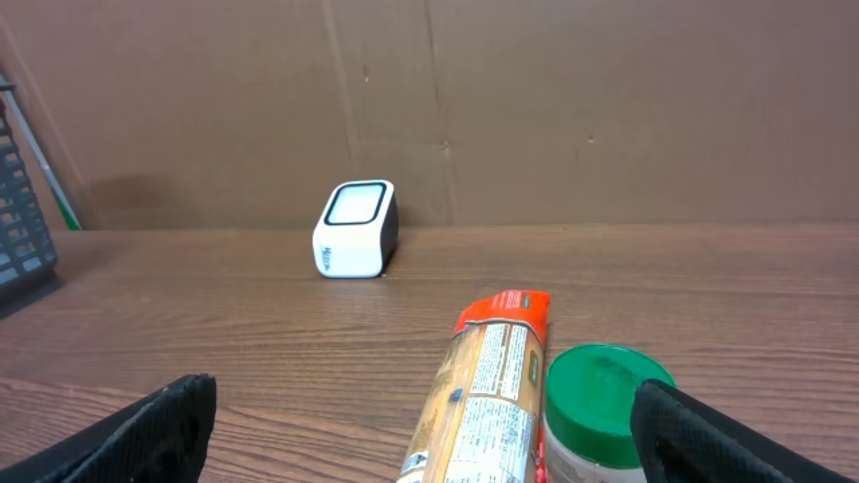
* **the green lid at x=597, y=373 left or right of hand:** right
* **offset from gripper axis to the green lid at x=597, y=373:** 9.3 cm right, 9.4 cm down
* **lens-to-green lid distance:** 23.7 cm
